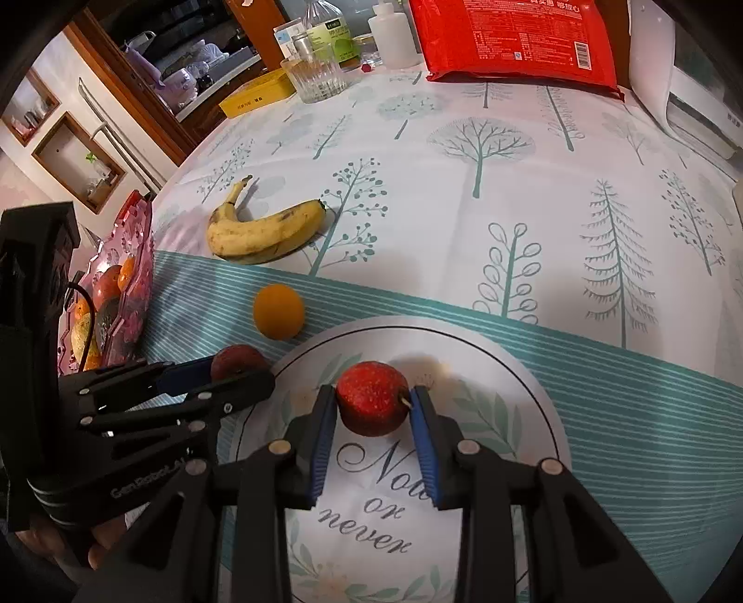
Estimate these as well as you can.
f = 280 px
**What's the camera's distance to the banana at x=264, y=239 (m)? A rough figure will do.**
0.19

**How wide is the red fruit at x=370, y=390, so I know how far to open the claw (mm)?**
28

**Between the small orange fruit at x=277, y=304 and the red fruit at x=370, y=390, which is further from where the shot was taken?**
small orange fruit

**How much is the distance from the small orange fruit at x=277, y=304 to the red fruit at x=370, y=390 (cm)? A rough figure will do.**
8

